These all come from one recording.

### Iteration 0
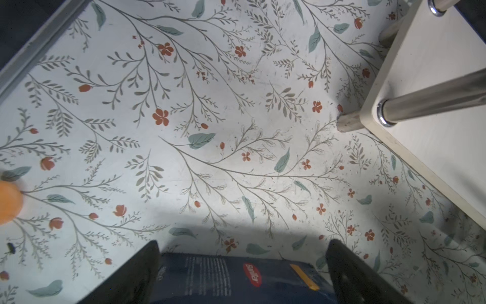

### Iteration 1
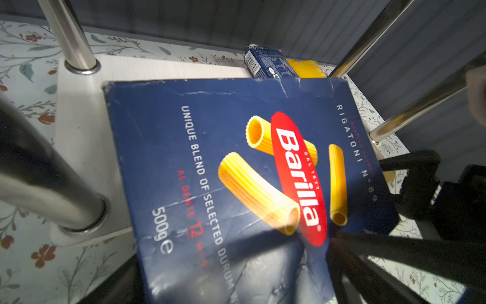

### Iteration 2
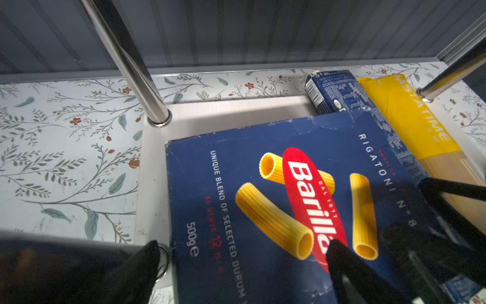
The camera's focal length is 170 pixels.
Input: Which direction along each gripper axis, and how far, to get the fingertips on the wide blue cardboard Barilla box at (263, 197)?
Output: right 0.5 inches, up 0.3 inches and forward 1.1 inches
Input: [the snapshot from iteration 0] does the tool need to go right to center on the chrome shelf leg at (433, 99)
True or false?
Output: true
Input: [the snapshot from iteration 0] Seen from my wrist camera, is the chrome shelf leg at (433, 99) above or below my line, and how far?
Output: up 2.3 inches
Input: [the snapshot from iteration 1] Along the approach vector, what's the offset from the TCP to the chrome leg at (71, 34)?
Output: about 5.0 inches
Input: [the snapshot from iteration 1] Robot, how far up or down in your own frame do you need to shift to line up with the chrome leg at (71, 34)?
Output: up 4.3 inches
